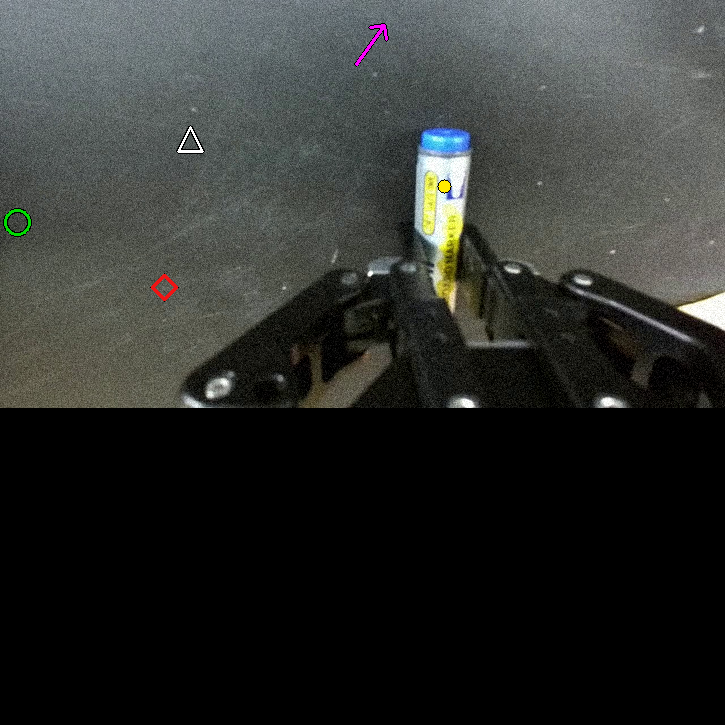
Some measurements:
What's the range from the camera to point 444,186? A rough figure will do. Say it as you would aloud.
One hundred forty-nine millimetres
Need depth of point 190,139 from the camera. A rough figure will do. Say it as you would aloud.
One hundred fifty-nine millimetres
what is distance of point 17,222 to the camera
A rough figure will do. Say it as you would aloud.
One hundred seventy-three millimetres
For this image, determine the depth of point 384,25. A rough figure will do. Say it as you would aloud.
One hundred forty-two millimetres
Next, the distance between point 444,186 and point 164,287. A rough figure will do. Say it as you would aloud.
One hundred forty millimetres
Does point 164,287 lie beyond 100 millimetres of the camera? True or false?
True
